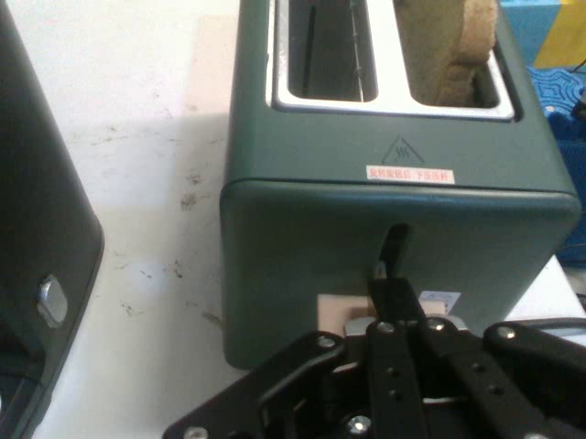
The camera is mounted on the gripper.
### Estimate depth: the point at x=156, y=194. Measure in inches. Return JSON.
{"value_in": 14.9}

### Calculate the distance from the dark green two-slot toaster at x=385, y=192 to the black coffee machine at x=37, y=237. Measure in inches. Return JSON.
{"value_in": 6.5}

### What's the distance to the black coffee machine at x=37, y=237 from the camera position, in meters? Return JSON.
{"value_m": 0.257}

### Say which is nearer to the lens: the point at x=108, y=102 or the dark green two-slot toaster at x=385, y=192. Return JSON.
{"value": "dark green two-slot toaster at x=385, y=192"}

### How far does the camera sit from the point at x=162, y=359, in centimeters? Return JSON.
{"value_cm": 30.8}

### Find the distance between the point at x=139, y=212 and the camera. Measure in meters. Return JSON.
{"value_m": 0.368}

